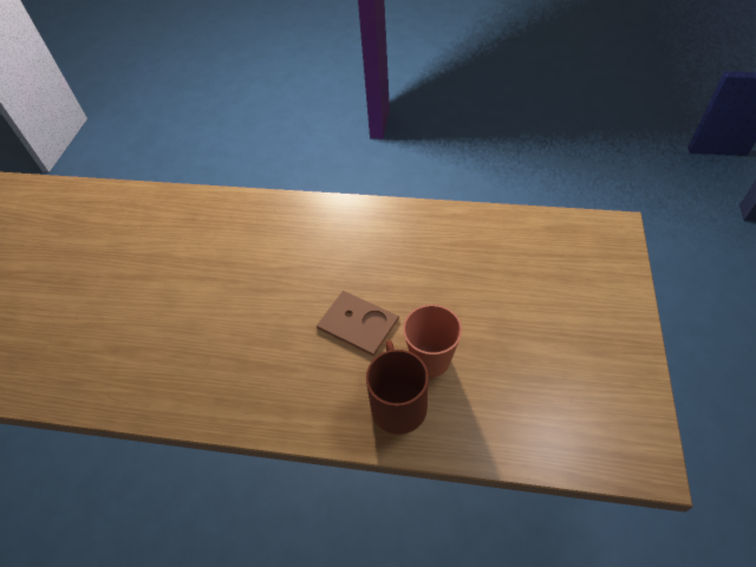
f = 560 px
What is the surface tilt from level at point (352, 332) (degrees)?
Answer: 0 degrees
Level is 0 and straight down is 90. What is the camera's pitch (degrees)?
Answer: 53 degrees
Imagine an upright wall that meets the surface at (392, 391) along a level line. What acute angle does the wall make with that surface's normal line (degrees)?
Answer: 1 degree
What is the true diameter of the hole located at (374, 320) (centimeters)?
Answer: 4 cm
